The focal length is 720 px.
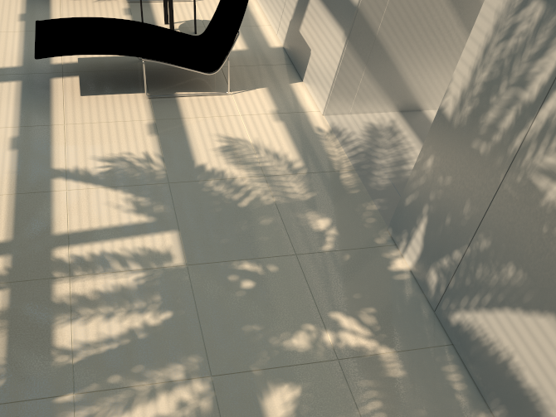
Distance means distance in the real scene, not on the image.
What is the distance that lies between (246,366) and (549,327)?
1.83 m

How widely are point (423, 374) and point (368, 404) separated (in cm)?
47

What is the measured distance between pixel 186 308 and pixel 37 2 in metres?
6.03

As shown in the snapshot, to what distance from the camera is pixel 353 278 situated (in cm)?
526

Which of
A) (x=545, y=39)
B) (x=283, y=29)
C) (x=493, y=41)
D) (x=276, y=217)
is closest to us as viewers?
(x=545, y=39)

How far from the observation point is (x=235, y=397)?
4.25 meters

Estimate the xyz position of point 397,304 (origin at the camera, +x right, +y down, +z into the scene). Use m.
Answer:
(0.85, 0.67, 5.05)

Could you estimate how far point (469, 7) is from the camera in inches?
281

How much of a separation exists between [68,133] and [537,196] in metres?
4.36

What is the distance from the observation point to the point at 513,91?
14.8 ft

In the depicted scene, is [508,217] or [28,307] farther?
[28,307]

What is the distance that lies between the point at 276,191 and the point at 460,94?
5.90 feet

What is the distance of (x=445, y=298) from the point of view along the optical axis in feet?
16.0

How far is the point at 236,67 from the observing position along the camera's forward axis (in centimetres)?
824

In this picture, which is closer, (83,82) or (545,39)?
(545,39)

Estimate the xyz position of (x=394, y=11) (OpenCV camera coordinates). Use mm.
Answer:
(1069, -1764, 6987)

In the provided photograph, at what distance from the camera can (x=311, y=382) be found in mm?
4378

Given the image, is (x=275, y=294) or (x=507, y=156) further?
(x=275, y=294)

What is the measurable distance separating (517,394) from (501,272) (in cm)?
75

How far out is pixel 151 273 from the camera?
17.1 ft

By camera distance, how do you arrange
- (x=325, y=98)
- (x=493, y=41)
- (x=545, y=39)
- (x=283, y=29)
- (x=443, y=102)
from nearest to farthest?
(x=545, y=39)
(x=493, y=41)
(x=443, y=102)
(x=325, y=98)
(x=283, y=29)

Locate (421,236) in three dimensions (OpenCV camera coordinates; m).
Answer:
(1.05, 0.21, 5.28)

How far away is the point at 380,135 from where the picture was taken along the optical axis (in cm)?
713
